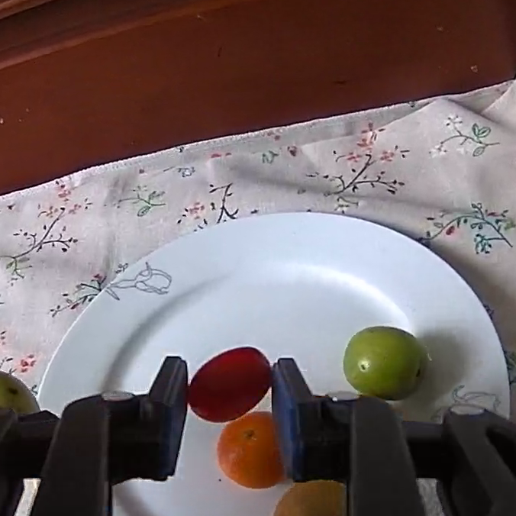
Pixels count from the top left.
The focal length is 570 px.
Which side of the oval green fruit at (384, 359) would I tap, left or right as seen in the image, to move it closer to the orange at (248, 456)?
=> right
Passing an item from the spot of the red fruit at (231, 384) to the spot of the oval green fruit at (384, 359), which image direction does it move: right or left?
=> right
